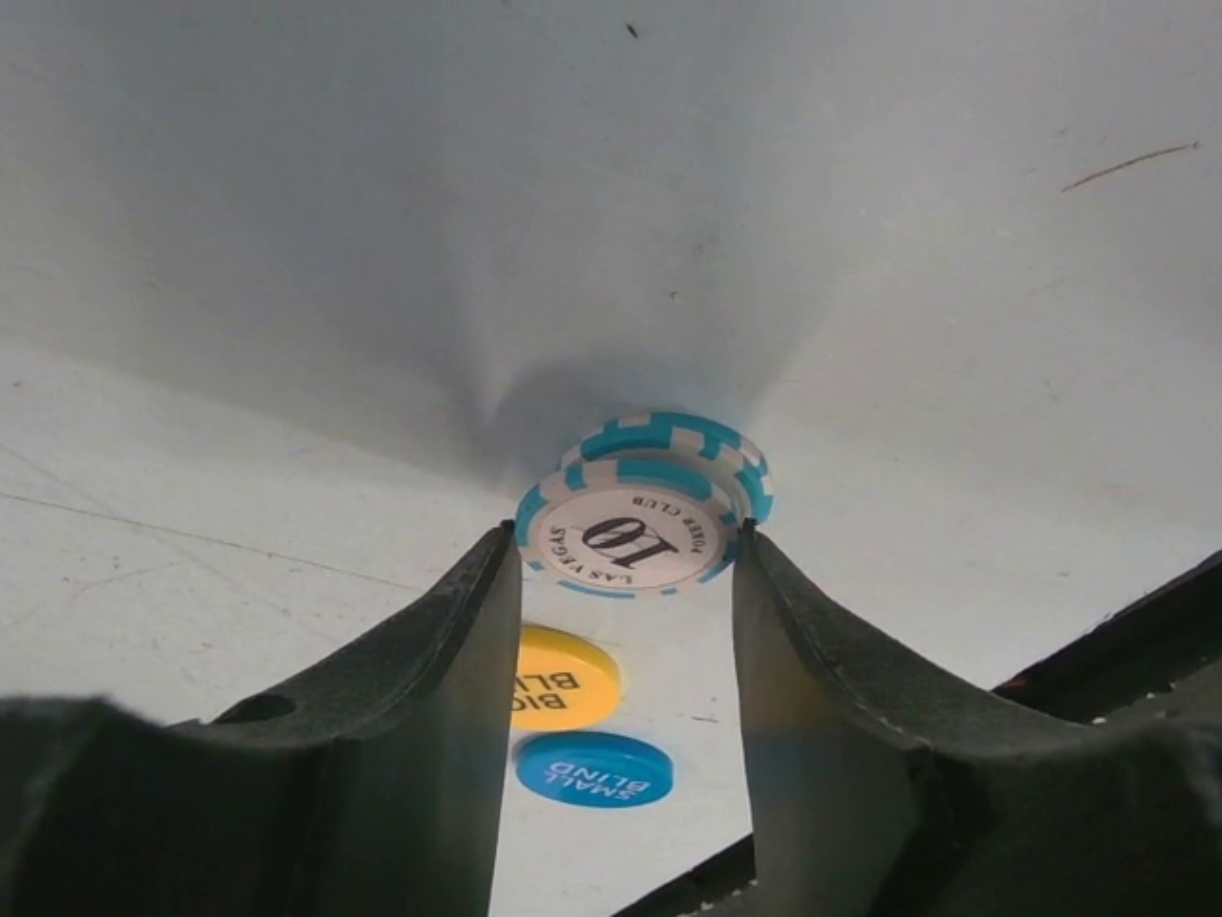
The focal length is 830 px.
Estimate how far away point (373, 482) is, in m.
0.162
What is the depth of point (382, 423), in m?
0.149
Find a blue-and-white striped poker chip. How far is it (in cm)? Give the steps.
Pixel: (627, 520)
Edges: (516, 528), (739, 528)
Span in the image = 739 - 516 = 223 px
Physical span ≈ 3.9 cm
Distance = focal length * physical span / span in the image = 830 * 3.9 / 223 = 14.5 cm
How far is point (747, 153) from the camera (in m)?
0.106
